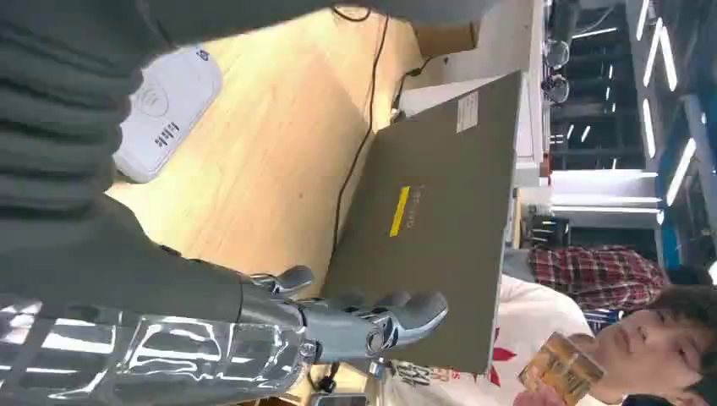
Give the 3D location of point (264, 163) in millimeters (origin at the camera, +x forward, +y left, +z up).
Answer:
(418, 109, 48)

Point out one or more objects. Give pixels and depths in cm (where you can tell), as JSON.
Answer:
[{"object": "sensor", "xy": [165, 109], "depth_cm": 27.4}, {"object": "card", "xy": [563, 372]}]

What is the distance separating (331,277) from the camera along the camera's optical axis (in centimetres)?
51.2

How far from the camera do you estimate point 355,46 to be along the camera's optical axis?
592 mm

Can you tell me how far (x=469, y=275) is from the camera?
355mm

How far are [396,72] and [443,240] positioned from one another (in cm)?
44.5

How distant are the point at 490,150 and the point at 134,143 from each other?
34.9 centimetres

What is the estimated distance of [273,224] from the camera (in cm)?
43.3

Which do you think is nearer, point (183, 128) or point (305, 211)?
point (183, 128)

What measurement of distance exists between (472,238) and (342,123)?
28.5 cm

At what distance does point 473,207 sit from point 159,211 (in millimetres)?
304

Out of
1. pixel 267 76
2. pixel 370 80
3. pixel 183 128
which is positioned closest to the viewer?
pixel 183 128

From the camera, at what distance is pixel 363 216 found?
0.530m

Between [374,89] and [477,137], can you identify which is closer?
[477,137]

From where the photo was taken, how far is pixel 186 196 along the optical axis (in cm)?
33.3

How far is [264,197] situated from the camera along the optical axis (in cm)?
41.9

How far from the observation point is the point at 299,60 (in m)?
0.469

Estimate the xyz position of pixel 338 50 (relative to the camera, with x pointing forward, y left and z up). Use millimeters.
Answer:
(548, 32, 234)
